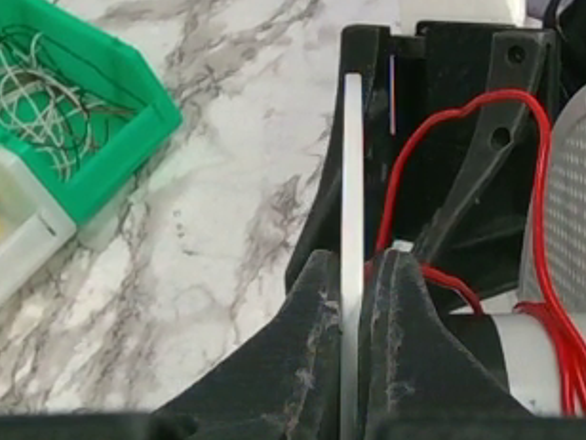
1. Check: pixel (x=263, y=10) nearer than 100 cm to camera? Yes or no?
yes
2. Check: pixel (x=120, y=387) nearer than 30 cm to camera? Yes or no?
no
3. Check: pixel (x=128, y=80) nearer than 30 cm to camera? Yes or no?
no
